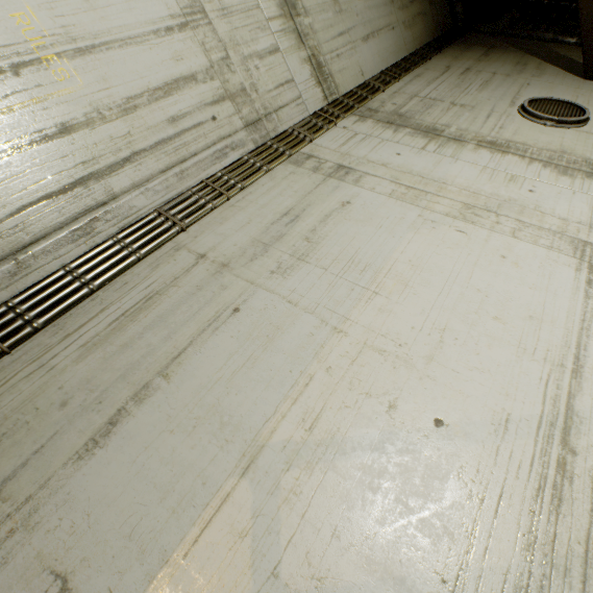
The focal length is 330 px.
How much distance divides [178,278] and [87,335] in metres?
0.69

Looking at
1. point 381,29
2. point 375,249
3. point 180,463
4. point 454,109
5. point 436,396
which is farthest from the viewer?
point 381,29

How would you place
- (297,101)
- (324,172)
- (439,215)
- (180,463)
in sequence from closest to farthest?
1. (180,463)
2. (439,215)
3. (324,172)
4. (297,101)

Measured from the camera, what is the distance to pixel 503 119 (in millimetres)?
4371

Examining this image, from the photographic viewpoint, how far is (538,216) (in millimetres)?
2953

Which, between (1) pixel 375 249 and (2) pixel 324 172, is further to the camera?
(2) pixel 324 172

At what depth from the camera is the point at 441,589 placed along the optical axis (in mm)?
1279

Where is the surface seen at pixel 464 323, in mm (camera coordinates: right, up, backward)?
(1101, -182, -2164)

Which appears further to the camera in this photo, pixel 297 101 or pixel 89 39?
pixel 297 101

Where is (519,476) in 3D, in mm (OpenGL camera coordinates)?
(1068, -865, -1548)

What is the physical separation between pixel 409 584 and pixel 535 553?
56cm

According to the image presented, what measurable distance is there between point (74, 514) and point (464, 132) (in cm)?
499

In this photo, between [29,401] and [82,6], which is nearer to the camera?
[29,401]

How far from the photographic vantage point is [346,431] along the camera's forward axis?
1.70m

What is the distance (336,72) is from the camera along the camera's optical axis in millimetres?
4731

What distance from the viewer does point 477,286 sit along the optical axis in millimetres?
2390

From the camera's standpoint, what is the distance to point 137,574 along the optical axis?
132 centimetres

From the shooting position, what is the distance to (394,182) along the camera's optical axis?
3.34m

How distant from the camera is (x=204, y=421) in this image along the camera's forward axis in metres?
1.75

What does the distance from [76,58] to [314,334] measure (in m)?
2.75

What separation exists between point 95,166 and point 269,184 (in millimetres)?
1462

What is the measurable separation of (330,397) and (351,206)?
1875 mm

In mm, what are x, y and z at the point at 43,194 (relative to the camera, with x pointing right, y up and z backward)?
(-1797, 719, -2425)
